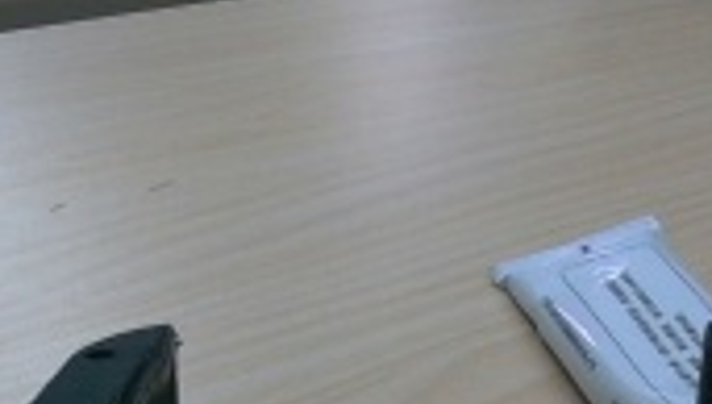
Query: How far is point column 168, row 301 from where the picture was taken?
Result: 236 mm.
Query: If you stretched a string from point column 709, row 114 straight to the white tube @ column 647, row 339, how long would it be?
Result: 184 mm.
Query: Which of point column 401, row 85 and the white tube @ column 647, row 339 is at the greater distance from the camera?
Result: Point column 401, row 85.
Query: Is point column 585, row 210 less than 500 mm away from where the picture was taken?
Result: Yep.
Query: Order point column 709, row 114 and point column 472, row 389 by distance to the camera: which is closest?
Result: Point column 472, row 389.
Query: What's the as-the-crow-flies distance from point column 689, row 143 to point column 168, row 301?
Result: 193 mm.
